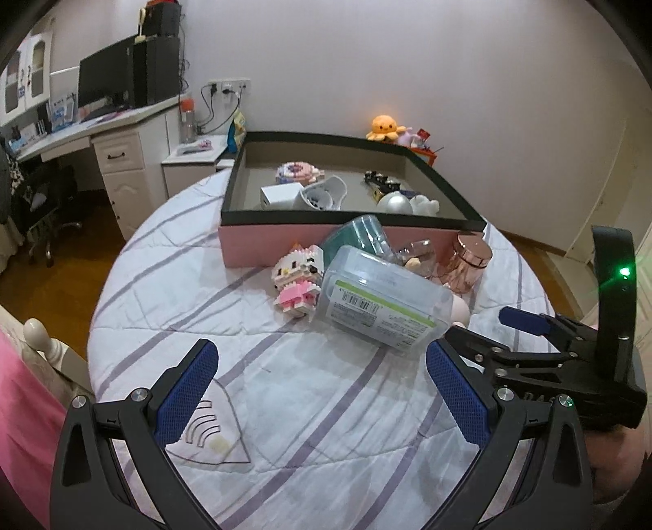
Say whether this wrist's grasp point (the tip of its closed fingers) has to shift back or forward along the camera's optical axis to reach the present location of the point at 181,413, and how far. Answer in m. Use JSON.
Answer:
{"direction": "back", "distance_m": 0.062}

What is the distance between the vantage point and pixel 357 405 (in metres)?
0.15

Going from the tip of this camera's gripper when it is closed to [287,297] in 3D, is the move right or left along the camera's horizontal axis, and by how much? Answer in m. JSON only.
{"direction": "left", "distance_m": 0.024}

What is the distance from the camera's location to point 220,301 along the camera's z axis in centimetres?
19.0

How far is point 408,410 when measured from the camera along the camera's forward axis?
14.6cm

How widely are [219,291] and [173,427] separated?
14.4 centimetres

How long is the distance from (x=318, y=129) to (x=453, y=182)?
0.97 metres

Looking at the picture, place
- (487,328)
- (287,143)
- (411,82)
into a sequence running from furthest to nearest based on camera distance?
1. (411,82)
2. (287,143)
3. (487,328)

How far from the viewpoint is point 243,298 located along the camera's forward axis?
196 mm

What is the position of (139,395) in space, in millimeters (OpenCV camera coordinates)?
(-60, 43, 60)

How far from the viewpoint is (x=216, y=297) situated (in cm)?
19.2

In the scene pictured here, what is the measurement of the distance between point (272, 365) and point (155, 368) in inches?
3.34

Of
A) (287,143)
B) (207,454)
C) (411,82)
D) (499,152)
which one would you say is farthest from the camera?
(499,152)

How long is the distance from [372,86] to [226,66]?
0.80 meters

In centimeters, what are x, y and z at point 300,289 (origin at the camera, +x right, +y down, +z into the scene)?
(-1.4, 1.5, 18.2)

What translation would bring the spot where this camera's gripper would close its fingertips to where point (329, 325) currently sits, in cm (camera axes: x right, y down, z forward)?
(0.8, 0.9, 6.0)

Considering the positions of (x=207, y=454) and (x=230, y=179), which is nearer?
(x=207, y=454)

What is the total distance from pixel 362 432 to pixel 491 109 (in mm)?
1805

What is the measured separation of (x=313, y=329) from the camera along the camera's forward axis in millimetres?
186

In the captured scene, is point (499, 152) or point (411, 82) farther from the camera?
point (499, 152)

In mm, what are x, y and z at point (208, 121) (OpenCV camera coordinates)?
(-646, -848, 1167)

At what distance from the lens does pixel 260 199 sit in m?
0.30

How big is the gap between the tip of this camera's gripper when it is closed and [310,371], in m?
0.05

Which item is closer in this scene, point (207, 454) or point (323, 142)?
point (207, 454)

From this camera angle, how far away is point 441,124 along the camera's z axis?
1211mm

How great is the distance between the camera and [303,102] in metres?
1.15

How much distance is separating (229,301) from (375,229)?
129 millimetres
